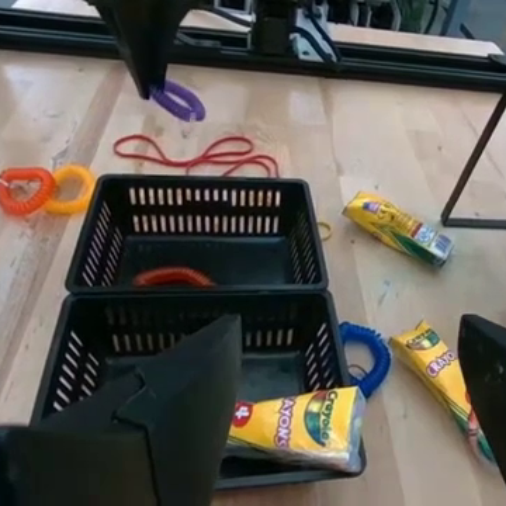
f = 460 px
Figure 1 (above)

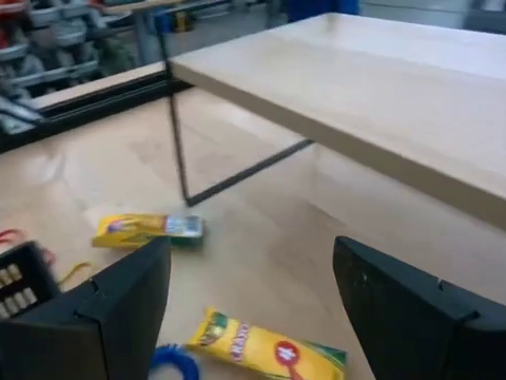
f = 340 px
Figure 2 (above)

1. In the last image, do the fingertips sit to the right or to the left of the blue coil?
right
